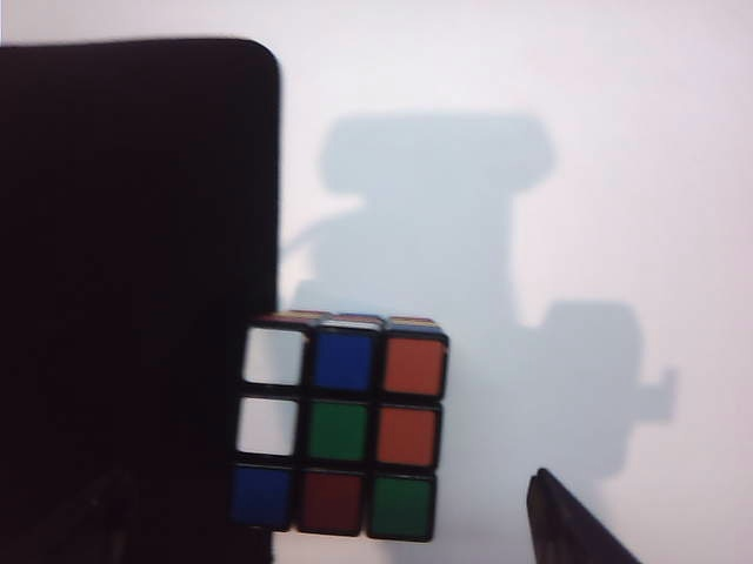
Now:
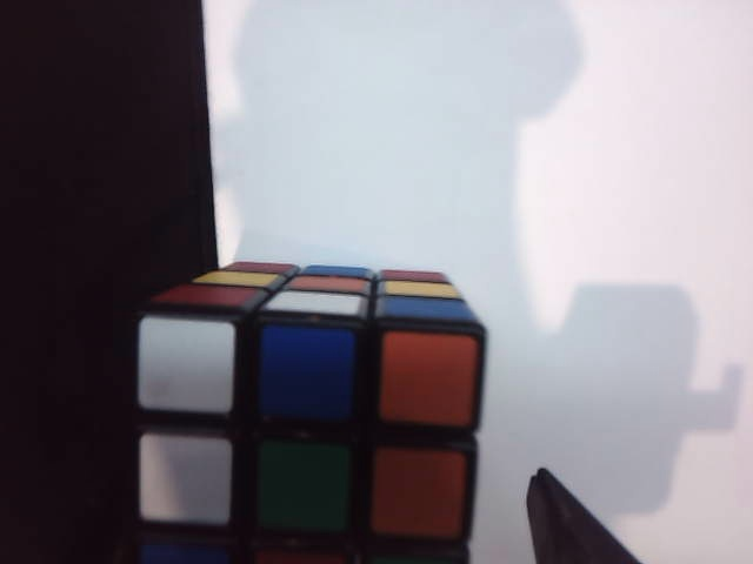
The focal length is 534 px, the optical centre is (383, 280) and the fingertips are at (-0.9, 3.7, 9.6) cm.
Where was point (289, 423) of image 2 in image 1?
[331, 391]
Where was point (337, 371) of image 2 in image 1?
[360, 361]
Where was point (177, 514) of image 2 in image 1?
[261, 448]
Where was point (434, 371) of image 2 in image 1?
[417, 362]
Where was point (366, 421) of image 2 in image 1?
[376, 390]
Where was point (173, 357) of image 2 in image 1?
[267, 352]
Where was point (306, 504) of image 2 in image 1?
[338, 442]
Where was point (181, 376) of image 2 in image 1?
[270, 363]
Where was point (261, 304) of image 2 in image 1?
[318, 325]
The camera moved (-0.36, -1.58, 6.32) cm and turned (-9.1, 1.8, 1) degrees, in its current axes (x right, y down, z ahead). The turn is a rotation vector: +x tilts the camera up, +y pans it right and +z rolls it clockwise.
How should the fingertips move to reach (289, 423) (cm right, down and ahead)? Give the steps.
Same point in image 1: (331, 391)
Lens distortion: small
Without the rotation = (331, 391) rotated by (9.1, -1.8, -1) degrees = (316, 306)
Shift in y = 306 − 423 = -117 px
Pixels from centre = 306 − 280 = 26 px
Depth = (focal length × move down − pixels from centre × move ahead) ÷ shift = (534 × (-1.58) − 26 × 6.32) ÷ (-117) = (-843.72 − 164.32) ÷ (-117) = -1008.04 ÷ (-117) = 8.6 cm
Right of the camera = (x − centre x) × depth ÷ focal length = (289 − 383) × 8.6 ÷ 534 = -1.5 cm
Down from the camera = (y − centre y) × depth ÷ focal length = (423 − 280) × 8.6 ÷ 534 = 2.3 cm
From the fingertips = (right, down, depth) − fingertips = (-1.5, 2.3, 8.6) − (-0.9, 3.7, 9.6) = (-0.6, -1.4, -1.0) cm
Would the fingertips close on that exact spot? maybe
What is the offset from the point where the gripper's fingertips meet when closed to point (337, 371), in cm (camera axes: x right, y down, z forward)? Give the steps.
Same point in image 1: (360, 361)
Lens distortion: small
Without the rotation = (360, 361) rotated by (9.1, -1.8, -1) degrees = (344, 276)
Shift in y = 276 − 371 = -95 px
Pixels from centre = 276 − 280 = -4 px
Depth = (focal length × move down − pixels from centre × move ahead) ÷ shift = (534 × (-1.58) − (-4) × 6.32) ÷ (-95) = (-843.72 − (-25.28)) ÷ (-95) = -818.44 ÷ (-95) = 8.6 cm
Right of the camera = (x − centre x) × depth ÷ focal length = (337 − 383) × 8.6 ÷ 534 = -0.7 cm
Down from the camera = (y − centre y) × depth ÷ focal length = (371 − 280) × 8.6 ÷ 534 = 1.5 cm
From the fingertips = (right, down, depth) − fingertips = (-0.7, 1.5, 8.6) − (-0.9, 3.7, 9.6) = (0.2, -2.2, -1.0) cm
Would the fingertips close on that exact spot? no
